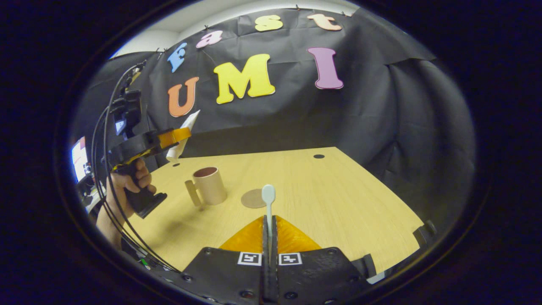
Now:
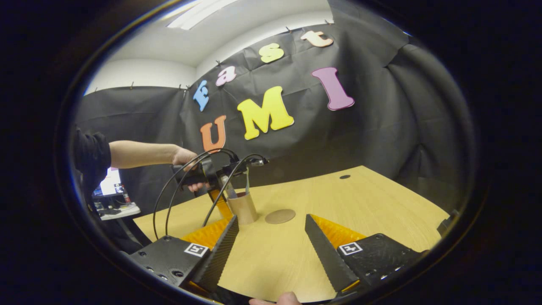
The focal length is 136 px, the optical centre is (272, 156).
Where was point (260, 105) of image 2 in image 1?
[240, 69]
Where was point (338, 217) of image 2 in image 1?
[321, 199]
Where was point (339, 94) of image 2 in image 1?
[330, 75]
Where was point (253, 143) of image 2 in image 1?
[225, 108]
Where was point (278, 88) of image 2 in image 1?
[266, 56]
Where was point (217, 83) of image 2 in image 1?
[197, 45]
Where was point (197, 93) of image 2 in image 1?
[173, 55]
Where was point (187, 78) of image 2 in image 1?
[167, 42]
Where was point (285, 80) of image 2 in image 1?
[275, 50]
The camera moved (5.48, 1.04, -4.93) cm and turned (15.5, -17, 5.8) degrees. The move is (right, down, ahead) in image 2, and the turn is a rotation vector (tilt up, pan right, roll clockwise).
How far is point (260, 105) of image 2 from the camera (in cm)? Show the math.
In image 1: (240, 69)
Lens distortion: too large to triangulate
Depth by eye ~ 81.1 cm
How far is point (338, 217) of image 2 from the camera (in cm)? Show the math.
In image 1: (321, 199)
Lens distortion: too large to triangulate
Depth by eye ~ 25.4 cm
